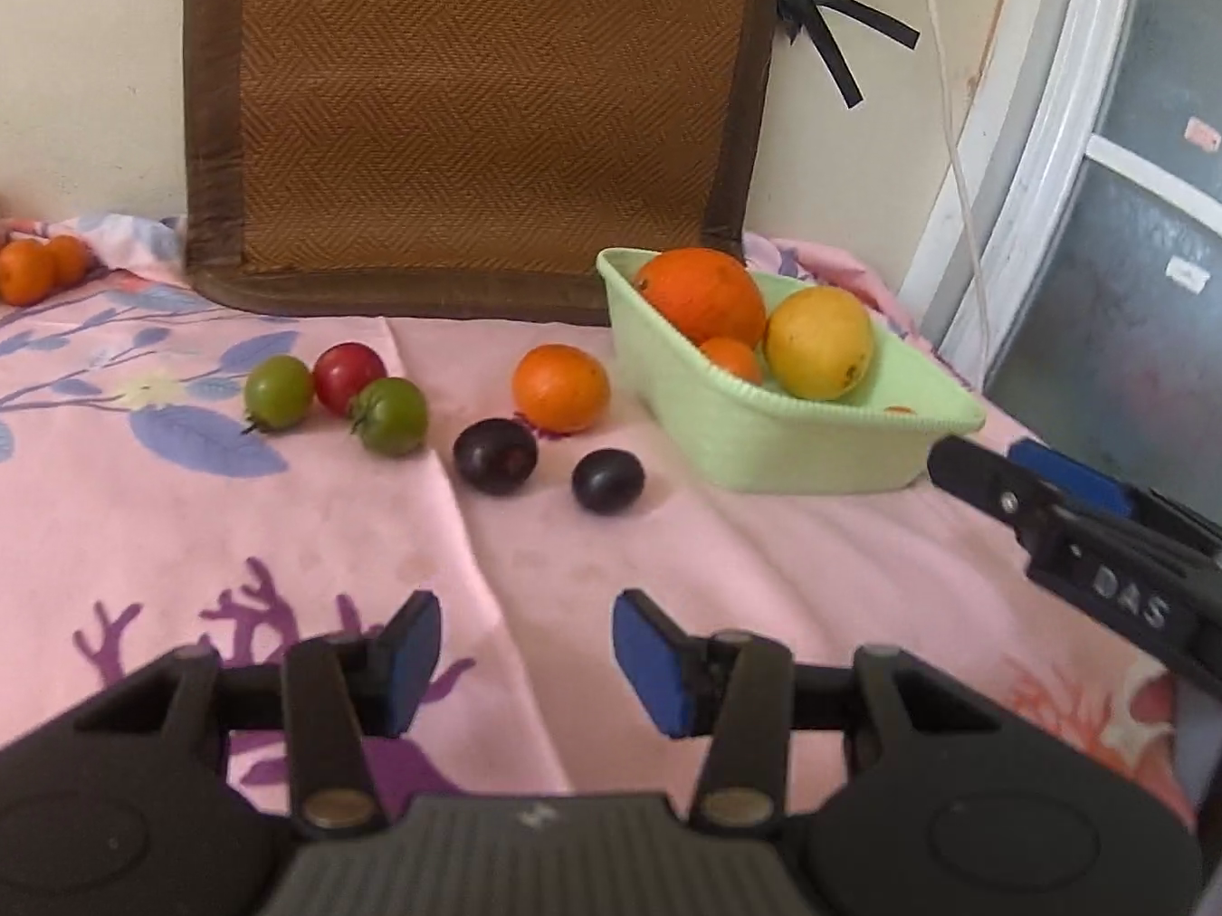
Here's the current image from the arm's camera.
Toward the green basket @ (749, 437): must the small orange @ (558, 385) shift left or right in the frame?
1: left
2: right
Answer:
2
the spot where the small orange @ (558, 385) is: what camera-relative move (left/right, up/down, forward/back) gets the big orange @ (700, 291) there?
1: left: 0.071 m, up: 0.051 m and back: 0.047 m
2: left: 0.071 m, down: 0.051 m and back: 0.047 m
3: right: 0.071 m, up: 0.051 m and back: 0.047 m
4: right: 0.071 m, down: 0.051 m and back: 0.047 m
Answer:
2
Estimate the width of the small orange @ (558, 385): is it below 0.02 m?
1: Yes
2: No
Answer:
2
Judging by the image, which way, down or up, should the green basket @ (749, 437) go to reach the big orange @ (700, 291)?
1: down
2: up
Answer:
2
